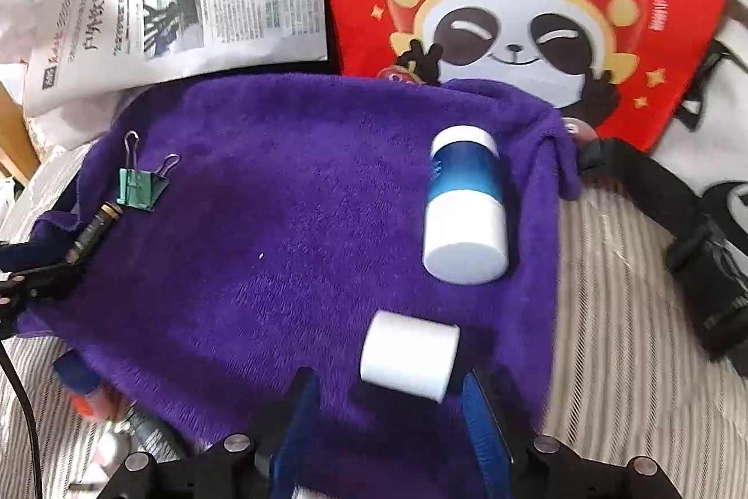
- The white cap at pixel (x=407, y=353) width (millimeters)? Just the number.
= 32
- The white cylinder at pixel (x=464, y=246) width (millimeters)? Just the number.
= 33
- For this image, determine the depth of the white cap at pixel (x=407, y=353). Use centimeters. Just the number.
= 11.8
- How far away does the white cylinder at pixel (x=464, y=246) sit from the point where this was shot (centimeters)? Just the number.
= 13.4
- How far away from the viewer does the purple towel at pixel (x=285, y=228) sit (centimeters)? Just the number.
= 17.8
